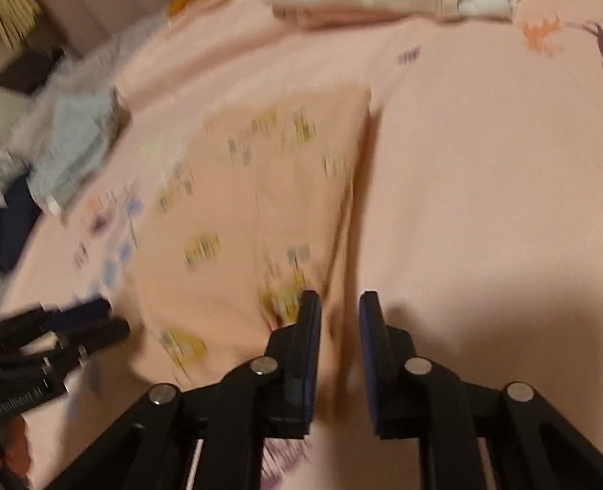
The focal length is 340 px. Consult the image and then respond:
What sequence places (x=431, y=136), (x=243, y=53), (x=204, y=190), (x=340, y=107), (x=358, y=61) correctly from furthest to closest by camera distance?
(x=243, y=53) > (x=358, y=61) > (x=204, y=190) > (x=340, y=107) > (x=431, y=136)

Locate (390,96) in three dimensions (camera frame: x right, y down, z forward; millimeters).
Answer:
(63, -107, 220)

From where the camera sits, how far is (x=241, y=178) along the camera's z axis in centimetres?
21.9

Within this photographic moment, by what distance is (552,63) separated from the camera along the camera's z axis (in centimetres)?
16.0

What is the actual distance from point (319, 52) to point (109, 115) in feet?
1.438

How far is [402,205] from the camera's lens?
0.171 metres

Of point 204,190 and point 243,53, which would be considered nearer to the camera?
point 204,190

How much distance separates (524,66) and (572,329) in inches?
7.27

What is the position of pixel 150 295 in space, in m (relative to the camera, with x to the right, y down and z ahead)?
(-0.097, 0.033, 0.198)

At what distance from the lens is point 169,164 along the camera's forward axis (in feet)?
1.160

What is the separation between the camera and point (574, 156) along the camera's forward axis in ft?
0.419

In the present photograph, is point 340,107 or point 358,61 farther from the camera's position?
point 358,61

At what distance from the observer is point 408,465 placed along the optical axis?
0.352ft

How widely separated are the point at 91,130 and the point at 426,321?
25.51 inches

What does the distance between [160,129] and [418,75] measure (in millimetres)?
376

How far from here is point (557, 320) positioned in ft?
0.341

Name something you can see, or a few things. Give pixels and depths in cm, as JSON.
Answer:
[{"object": "garment", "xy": [251, 210], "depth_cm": 19.6}]

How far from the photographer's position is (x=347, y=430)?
0.128m
